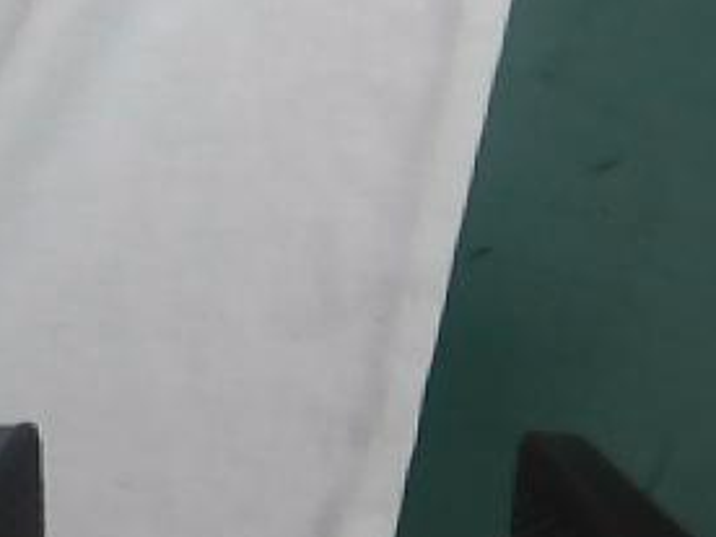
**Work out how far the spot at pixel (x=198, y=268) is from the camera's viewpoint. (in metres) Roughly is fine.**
0.28 m

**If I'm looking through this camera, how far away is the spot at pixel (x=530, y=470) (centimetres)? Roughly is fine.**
11 cm

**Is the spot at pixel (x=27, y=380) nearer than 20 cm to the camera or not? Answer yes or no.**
No

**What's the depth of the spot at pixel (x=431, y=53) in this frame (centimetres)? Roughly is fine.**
27 cm

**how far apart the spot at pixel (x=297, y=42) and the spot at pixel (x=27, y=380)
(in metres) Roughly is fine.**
0.09 m

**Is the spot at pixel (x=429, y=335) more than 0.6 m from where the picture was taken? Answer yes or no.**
No

